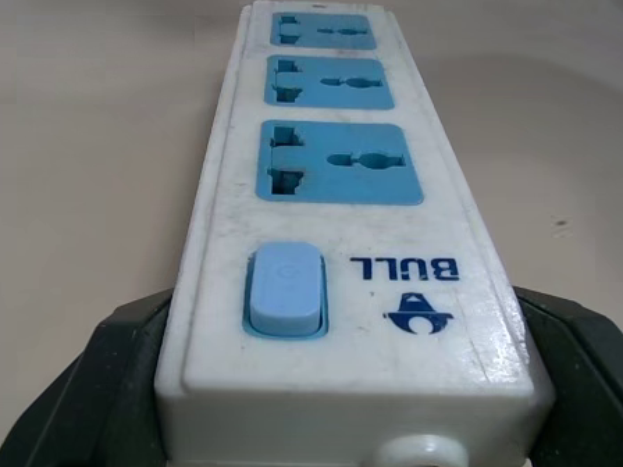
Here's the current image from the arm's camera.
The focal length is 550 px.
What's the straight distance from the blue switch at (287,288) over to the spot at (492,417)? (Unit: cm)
About 3 cm.
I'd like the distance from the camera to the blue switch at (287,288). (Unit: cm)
About 8 cm.
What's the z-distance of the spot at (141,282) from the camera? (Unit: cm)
About 14 cm.
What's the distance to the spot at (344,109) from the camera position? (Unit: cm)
About 14 cm.
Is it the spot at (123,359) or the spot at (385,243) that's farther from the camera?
The spot at (385,243).
